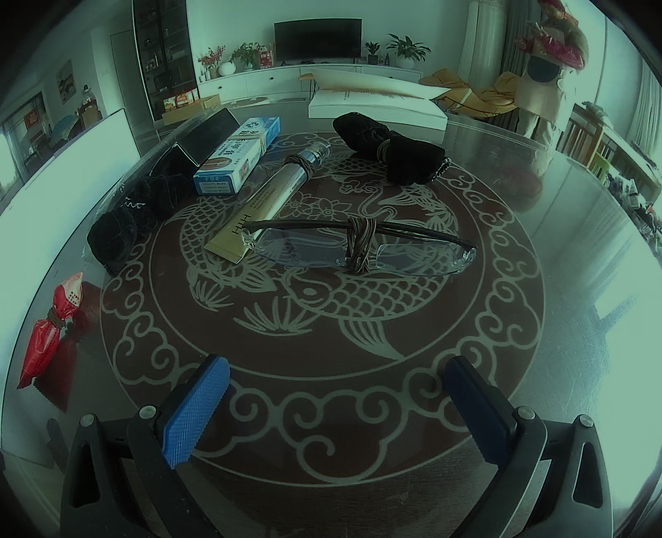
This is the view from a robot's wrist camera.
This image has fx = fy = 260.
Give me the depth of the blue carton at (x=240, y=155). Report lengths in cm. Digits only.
19.7
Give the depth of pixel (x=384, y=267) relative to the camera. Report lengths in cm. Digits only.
15.0
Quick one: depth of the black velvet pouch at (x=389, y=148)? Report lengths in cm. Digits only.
19.2
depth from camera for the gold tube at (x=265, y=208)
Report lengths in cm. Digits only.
16.6
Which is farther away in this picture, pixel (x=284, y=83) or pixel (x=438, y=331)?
pixel (x=284, y=83)
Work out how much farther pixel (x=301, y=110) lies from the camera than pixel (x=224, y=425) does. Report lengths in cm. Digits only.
25.2
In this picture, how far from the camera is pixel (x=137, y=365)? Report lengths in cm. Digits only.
10.9
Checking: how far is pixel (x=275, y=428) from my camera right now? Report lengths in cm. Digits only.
9.7
